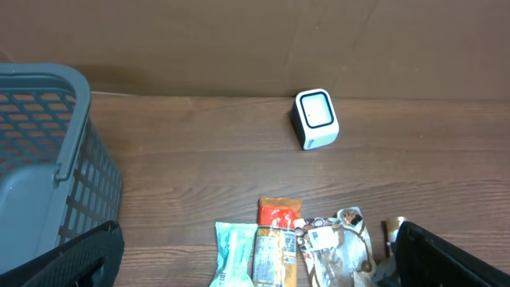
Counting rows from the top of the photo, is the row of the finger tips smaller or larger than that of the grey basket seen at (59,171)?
larger
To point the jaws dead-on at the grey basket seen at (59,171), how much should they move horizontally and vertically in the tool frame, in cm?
23.0 centimeters to the left and 8.8 centimeters down
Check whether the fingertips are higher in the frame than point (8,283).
yes
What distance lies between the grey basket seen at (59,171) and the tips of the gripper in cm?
~30.6 centimeters
